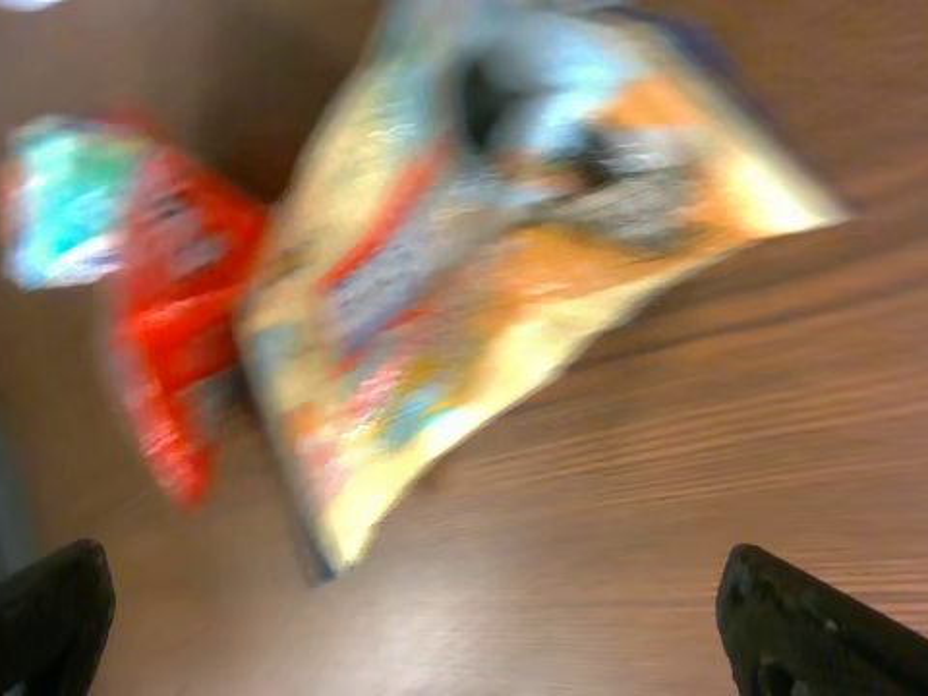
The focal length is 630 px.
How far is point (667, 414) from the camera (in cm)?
17.9
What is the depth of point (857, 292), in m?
0.146
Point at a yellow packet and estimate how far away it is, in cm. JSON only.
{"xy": [540, 171], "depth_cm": 12.5}
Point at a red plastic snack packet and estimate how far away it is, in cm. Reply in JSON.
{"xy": [196, 223], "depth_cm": 24.3}
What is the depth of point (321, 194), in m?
0.225
